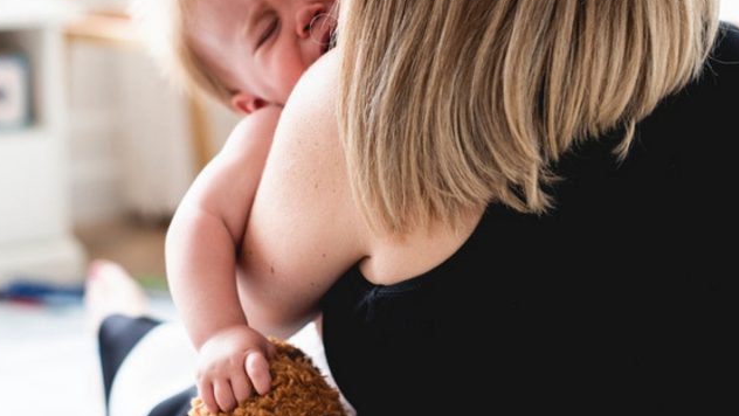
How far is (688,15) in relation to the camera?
0.90 m

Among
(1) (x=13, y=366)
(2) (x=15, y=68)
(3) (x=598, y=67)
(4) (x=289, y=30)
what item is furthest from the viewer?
(2) (x=15, y=68)

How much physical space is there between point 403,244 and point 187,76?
0.50 meters

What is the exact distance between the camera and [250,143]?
3.73 feet

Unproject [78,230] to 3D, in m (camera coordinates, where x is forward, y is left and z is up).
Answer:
(2.96, 0.67, -0.05)

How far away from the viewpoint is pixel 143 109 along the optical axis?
9.51ft

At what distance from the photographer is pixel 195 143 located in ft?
9.25

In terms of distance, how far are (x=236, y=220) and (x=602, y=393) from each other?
1.10 ft

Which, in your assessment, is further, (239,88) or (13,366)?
(13,366)

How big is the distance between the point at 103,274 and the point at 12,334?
0.46 m

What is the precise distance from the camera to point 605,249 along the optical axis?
912 mm

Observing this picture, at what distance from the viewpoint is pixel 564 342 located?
94cm

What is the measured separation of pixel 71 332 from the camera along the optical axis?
2.25 metres

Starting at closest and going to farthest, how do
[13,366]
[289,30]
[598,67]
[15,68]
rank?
[598,67]
[289,30]
[13,366]
[15,68]

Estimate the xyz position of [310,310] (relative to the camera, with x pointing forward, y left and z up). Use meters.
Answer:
(1.05, 0.05, -0.08)

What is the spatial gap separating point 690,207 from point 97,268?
1.16 meters

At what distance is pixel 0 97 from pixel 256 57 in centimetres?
137

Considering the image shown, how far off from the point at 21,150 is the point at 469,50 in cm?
176

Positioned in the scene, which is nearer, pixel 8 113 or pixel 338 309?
pixel 338 309

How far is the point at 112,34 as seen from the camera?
252 centimetres

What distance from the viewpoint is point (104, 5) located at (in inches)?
117

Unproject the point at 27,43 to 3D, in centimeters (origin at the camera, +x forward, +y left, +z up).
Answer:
(253, 67, 32)

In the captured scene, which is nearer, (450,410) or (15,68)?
(450,410)
